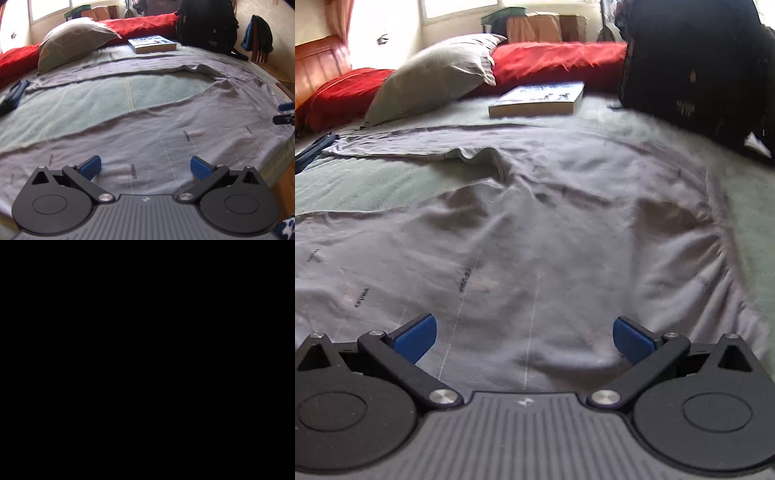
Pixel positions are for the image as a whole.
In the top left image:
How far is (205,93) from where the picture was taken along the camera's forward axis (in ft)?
0.831

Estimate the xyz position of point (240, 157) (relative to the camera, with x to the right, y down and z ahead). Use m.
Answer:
(0.127, 0.044, 0.150)

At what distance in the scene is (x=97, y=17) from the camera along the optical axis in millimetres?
1240

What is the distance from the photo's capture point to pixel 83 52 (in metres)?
0.521

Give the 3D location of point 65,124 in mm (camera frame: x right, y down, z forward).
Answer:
(-135, 0, 204)

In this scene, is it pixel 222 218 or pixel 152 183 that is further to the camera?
pixel 152 183

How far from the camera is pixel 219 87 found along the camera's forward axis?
0.256 meters

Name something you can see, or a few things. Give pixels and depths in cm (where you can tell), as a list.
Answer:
- beige pillow [73, 40]: 48.4 cm
- book [153, 44]: 50.5 cm
- wooden chair [254, 43]
- black backpack [206, 24]: 51.8 cm
- pale green bedsheet [103, 96]: 26.0 cm

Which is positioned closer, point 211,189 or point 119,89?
point 211,189

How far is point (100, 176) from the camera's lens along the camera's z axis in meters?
0.137

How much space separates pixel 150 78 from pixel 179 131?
0.168m

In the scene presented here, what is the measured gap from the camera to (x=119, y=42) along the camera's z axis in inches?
26.05

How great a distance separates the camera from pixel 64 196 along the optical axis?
54 mm

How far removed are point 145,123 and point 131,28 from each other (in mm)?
744

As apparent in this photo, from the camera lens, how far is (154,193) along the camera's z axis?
126 millimetres

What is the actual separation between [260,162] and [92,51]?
28.32 inches

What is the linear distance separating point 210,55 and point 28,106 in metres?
0.673

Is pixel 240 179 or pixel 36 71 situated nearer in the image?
pixel 240 179
